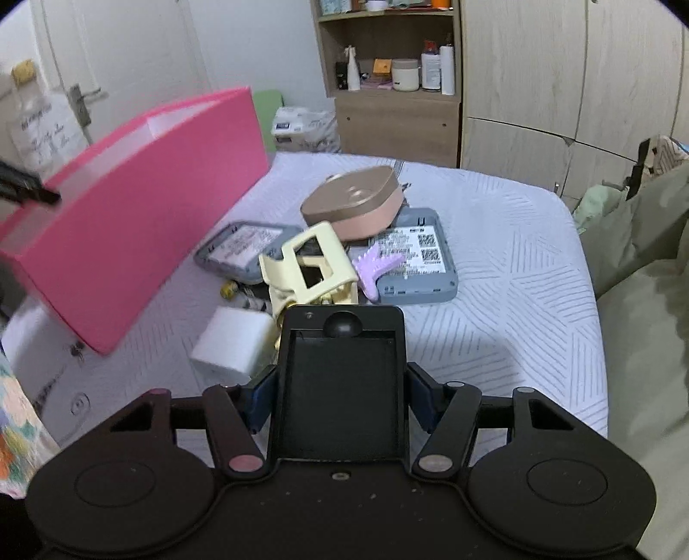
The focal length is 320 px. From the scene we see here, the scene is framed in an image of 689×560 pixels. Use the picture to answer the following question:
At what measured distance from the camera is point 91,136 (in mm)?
913

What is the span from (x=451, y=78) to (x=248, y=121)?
36.31 inches

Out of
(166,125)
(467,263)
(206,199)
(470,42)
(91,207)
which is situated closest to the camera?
(91,207)

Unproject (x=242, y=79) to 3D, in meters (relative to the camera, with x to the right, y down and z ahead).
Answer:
(-0.525, -1.191, 1.368)

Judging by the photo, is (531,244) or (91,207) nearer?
(91,207)

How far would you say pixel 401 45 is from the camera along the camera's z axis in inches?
37.36

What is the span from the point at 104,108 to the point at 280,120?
2.728ft

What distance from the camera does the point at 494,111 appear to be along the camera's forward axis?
799 mm

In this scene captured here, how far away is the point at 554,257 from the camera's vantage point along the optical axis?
21.6 centimetres

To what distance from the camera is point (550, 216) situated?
250 millimetres

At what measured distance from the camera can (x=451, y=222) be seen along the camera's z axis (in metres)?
0.255

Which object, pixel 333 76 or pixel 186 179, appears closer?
pixel 186 179

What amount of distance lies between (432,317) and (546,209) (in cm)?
18.6

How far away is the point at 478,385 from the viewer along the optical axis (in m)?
0.160

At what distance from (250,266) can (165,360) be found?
0.089 metres

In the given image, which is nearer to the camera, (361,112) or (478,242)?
(478,242)

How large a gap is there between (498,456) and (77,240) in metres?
0.241

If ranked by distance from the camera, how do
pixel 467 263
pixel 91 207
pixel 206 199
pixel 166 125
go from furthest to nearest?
pixel 166 125
pixel 206 199
pixel 467 263
pixel 91 207

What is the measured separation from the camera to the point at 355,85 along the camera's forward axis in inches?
39.40

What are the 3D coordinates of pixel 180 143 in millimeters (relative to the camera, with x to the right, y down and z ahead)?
(-134, -132, 221)

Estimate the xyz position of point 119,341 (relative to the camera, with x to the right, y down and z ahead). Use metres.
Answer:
(-0.174, 0.032, 0.210)

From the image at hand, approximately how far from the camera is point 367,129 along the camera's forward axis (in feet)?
3.488

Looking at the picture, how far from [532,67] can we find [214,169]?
0.958 metres
